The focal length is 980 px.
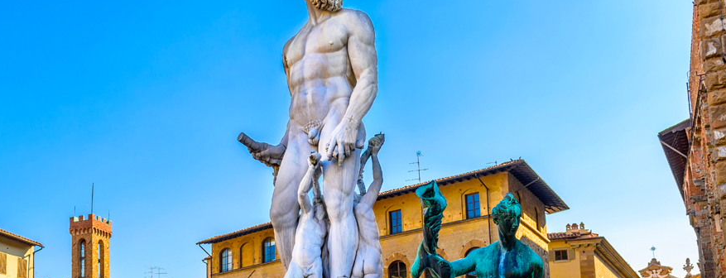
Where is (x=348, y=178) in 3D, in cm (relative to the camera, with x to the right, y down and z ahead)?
(-10, 29, 723)

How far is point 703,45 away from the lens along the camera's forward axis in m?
10.3

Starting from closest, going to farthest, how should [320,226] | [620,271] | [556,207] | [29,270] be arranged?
[320,226], [29,270], [556,207], [620,271]

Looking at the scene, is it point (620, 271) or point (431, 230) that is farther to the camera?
point (620, 271)

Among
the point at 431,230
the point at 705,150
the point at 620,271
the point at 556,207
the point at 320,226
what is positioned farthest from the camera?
the point at 620,271

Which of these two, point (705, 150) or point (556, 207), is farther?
point (556, 207)

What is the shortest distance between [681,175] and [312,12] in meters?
45.7

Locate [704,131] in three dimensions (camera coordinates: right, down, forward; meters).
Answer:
(10.16, -0.21, 29.74)

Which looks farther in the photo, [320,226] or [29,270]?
[29,270]

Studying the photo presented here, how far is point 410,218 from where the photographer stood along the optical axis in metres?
45.6

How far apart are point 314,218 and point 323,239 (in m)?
0.17

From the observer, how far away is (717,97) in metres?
9.95

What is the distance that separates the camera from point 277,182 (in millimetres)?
7381

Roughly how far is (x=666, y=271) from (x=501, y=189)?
37.9 m

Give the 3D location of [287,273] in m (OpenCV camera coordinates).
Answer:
(-0.53, 0.95, 6.91)

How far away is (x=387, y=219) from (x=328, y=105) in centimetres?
3930

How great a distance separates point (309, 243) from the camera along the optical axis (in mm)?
7023

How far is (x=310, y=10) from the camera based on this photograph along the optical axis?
786 cm

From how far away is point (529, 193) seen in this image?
47.5 metres

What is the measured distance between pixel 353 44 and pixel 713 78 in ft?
14.4

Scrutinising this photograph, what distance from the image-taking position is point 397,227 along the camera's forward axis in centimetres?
4618

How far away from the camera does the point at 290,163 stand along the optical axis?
24.3ft

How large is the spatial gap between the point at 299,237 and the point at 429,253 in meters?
3.10
